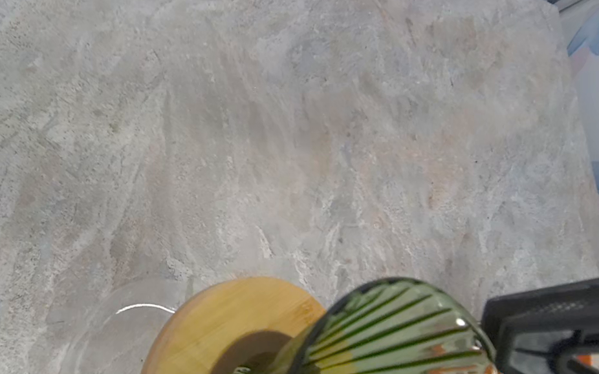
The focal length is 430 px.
the spot at pixel (33, 236) z distance from camera (centimeters): 22
the spot at pixel (431, 206) depth from viewpoint (centimeters): 49
the spot at pixel (139, 13) distance from viewpoint (centimeters): 31
depth to the spot at pixel (230, 265) (centimeters): 31
additional distance the spot at pixel (504, 252) beyond the spot at pixel (576, 298) (centimeters): 40
the spot at pixel (33, 236) / the spot at pixel (139, 13) distance (centimeters): 17
camera-to-spot at pixel (458, 345) distance (centimeters): 15
